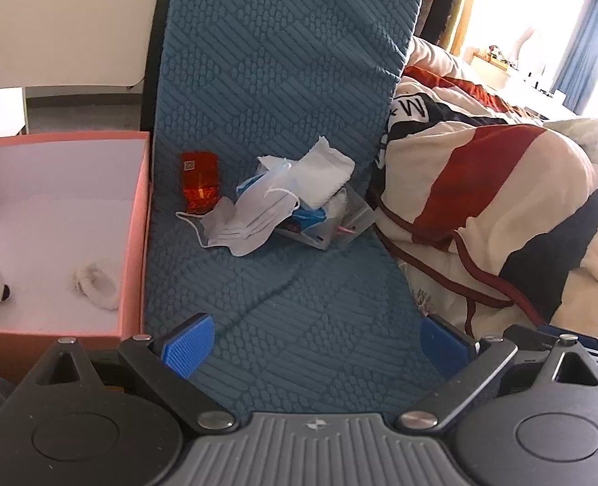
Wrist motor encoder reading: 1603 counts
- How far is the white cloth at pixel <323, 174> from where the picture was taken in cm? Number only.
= 48.8
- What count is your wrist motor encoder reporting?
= The wrist motor encoder reports 1603 counts.
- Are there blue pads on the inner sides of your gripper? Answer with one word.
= Yes
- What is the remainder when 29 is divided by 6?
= The remainder is 5.
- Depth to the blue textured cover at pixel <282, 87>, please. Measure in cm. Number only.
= 44.5
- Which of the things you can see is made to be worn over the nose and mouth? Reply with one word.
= Mask
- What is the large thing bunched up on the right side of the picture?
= It is a bunched-up blanket or quilt with red, cream and dark patches.
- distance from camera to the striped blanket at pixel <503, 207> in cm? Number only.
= 35.7
